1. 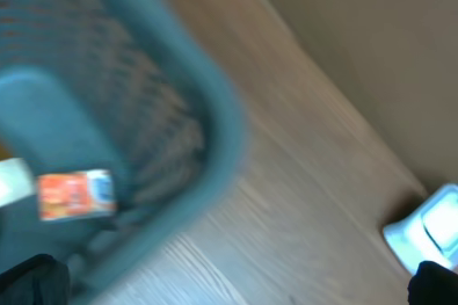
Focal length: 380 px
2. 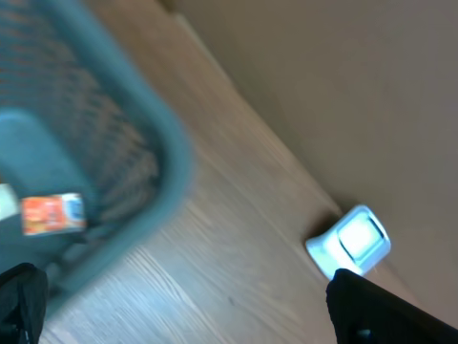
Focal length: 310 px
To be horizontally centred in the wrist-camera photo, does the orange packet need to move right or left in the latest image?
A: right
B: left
A
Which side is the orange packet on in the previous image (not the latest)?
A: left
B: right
A
